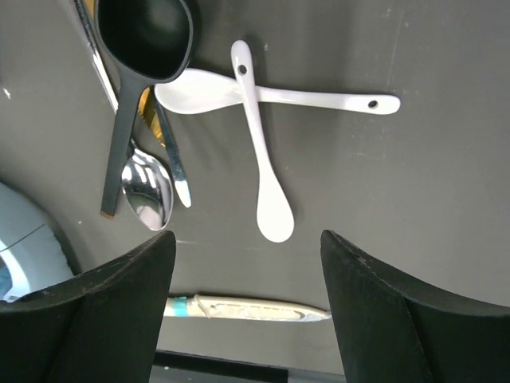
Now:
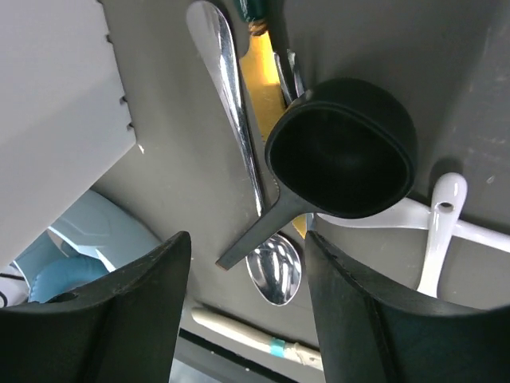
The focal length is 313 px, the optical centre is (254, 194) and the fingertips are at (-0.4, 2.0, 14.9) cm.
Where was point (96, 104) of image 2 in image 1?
out of view
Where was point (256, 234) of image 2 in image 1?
[120, 143]
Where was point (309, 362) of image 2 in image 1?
[212, 312]
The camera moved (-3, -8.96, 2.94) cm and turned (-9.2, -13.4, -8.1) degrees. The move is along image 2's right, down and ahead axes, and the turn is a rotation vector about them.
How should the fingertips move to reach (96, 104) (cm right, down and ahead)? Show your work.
Same point in image 1: out of view, so can't triangulate
Estimated depth ≈ 14.3 cm
Right of the camera = (x - centre x) * depth / focal length = (96 - 254) * 14.3 / 313 = -7.2 cm
Down from the camera = (y - centre y) * depth / focal length = (104 - 194) * 14.3 / 313 = -4.1 cm
Offset = (right, down, depth) - fingertips = (-7.2, -4.1, 14.3) - (-0.4, 2.0, 14.9) = (-6.8, -6.1, -0.6) cm
If I closed now, would that point be between the fingertips? no
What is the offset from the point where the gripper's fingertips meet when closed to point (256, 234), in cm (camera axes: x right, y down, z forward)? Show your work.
Same point in image 1: (120, 143)
Lens distortion: small
With the camera's turn undone = (120, 143) rotated by (9.2, 13.4, 8.1) degrees = (208, 82)
Shift in y = 82 - 234 = -152 px
Pixels from centre = 82 - 194 = -112 px
Depth = (focal length * move down - pixels from centre * move ahead) / shift = (313 * (-8.96) - (-112) * 2.94) / (-152) = (-2804.48 - (-329.28)) / (-152) = -2475.2 / (-152) = 16.3 cm
Right of the camera = (x - centre x) * depth / focal length = (256 - 254) * 16.3 / 313 = 0.1 cm
Down from the camera = (y - centre y) * depth / focal length = (234 - 194) * 16.3 / 313 = 2.1 cm
Offset = (right, down, depth) - fingertips = (0.1, 2.1, 16.3) - (-0.4, 2.0, 14.9) = (0.5, 0.1, 1.4) cm
If I closed now, would that point be between the fingertips? maybe
